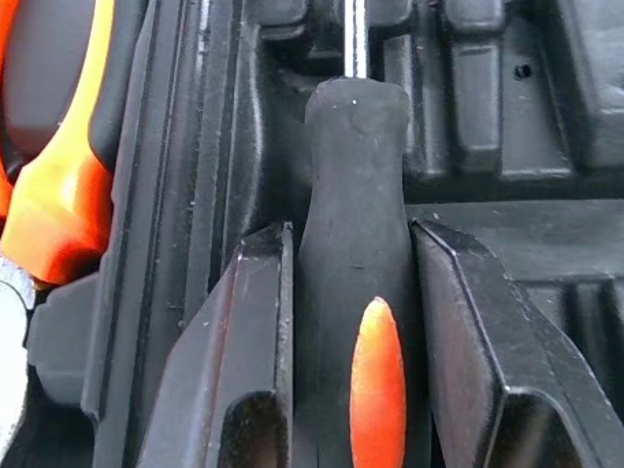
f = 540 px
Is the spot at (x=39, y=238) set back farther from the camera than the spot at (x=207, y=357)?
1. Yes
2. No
1
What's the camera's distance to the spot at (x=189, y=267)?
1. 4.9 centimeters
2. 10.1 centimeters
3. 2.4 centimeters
2
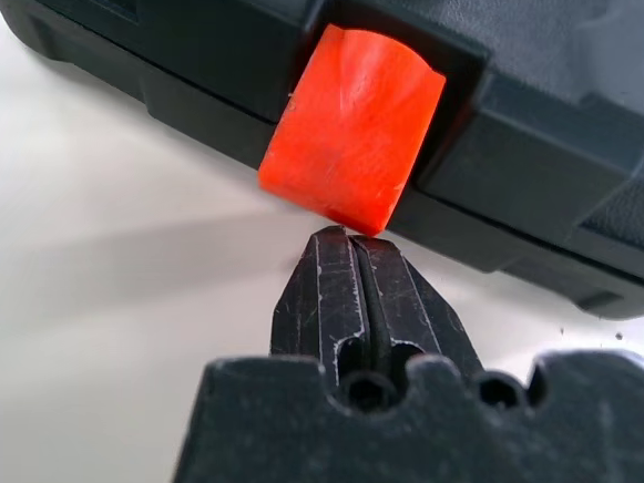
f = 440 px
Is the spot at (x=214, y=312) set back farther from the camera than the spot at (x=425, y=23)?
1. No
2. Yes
2
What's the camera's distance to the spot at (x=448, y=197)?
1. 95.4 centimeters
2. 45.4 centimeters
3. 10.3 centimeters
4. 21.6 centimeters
3
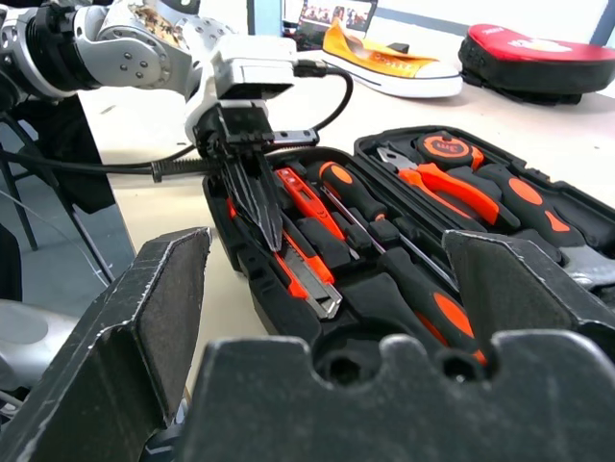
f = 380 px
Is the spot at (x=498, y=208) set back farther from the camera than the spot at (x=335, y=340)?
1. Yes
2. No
1
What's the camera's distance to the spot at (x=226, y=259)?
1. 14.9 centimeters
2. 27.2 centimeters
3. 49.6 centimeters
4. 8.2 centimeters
2
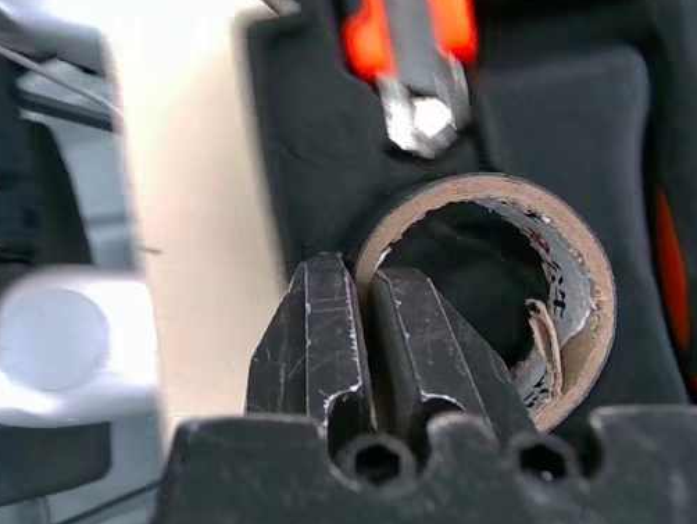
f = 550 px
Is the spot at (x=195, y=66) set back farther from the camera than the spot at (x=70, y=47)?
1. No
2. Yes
1
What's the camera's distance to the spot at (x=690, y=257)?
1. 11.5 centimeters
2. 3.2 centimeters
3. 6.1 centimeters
1
